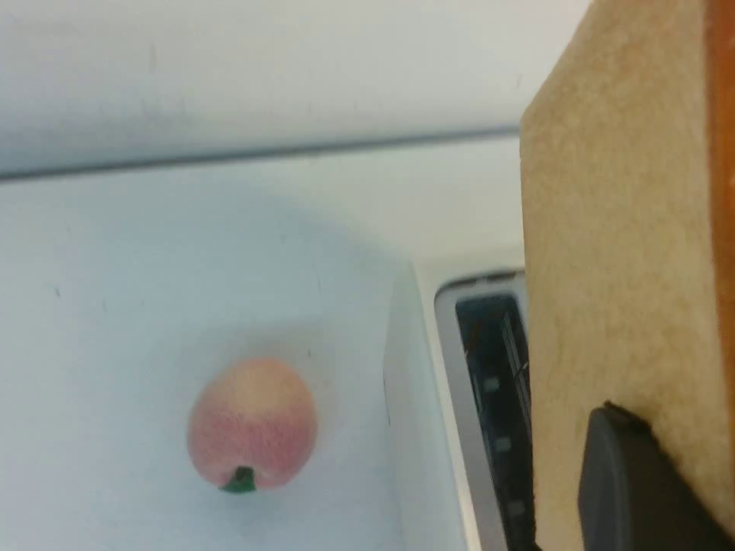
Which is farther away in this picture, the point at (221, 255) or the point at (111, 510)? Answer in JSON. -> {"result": "point at (221, 255)"}
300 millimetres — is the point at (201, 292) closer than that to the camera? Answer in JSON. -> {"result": false}
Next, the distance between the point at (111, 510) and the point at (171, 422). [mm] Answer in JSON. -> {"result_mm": 62}
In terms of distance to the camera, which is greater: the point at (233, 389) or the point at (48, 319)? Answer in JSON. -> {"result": "point at (48, 319)"}
